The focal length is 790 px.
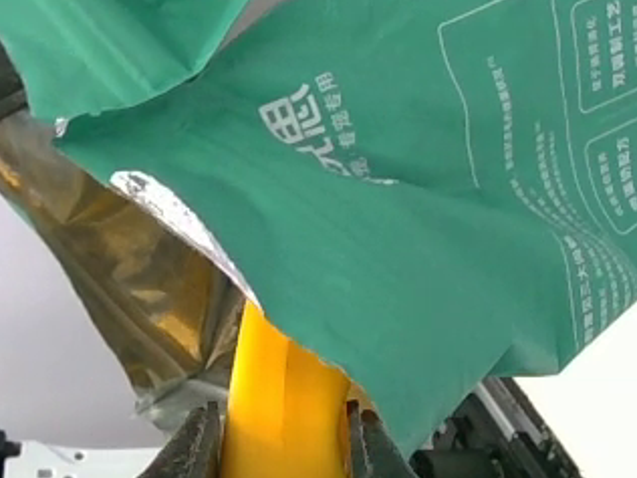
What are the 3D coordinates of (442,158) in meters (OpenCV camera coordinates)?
(0.029, -0.018, 0.187)

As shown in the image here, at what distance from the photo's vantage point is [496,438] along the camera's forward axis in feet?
1.851

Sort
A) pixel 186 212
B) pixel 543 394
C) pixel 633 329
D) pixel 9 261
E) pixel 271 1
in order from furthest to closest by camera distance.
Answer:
pixel 9 261 > pixel 543 394 > pixel 633 329 > pixel 271 1 > pixel 186 212

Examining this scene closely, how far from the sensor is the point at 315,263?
0.514ft

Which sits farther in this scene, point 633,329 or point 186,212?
point 633,329

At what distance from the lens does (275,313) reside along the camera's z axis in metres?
0.146

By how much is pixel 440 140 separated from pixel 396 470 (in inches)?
3.92

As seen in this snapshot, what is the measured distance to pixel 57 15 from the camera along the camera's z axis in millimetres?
152

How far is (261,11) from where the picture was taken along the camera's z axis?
0.178 metres

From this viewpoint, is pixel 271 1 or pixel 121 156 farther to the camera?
pixel 271 1

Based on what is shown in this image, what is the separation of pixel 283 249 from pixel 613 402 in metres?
0.369

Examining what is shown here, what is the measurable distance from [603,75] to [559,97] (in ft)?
0.057

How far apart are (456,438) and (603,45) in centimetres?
43.1

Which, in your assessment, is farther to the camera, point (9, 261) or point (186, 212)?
point (9, 261)

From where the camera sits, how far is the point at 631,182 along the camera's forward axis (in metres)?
0.222

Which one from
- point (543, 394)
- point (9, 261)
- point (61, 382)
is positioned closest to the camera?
point (543, 394)

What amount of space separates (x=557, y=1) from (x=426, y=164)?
0.059 meters

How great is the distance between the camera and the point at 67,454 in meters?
0.483

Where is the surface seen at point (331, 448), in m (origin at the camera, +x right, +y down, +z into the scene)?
(0.002, 0.031, 0.116)

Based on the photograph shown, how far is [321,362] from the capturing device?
0.143 meters

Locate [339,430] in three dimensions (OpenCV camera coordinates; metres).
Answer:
(0.004, 0.032, 0.131)

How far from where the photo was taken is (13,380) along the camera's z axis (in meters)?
0.767

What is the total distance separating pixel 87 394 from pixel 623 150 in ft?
2.232
